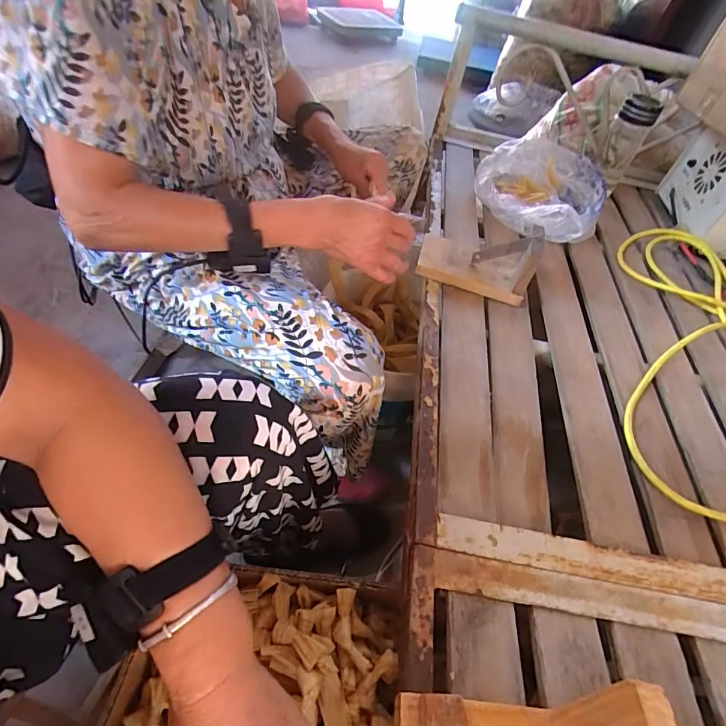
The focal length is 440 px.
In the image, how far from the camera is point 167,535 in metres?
0.273

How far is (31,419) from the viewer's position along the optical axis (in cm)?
24.3

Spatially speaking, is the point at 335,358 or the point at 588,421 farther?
the point at 588,421

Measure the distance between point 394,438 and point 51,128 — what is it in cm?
67.1

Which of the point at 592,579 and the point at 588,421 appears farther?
the point at 588,421

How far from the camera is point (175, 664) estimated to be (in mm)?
259

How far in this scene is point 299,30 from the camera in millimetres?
2153

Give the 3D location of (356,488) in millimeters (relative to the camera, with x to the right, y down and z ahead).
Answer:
(-12, 215, 754)

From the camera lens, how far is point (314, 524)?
52.7 cm

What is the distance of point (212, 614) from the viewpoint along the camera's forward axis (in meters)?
0.270

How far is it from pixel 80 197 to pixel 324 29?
2173 mm

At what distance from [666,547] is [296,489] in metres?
0.378

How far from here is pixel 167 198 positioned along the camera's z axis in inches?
16.20

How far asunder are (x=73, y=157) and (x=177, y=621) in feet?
1.223

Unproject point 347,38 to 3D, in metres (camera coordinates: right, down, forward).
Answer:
(-0.074, -1.505, 2.036)

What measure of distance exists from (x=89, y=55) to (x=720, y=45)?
95.4 cm

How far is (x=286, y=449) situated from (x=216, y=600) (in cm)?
14.6

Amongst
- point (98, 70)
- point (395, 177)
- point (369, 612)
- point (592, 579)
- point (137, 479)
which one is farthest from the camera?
point (395, 177)

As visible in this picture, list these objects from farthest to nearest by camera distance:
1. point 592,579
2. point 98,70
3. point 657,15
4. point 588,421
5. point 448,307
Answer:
point 657,15, point 448,307, point 588,421, point 592,579, point 98,70

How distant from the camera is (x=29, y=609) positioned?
1.110ft

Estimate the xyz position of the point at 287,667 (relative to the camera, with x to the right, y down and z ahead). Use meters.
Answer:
(-0.065, 0.264, 0.381)

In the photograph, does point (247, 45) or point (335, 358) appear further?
point (247, 45)

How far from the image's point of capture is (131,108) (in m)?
0.387
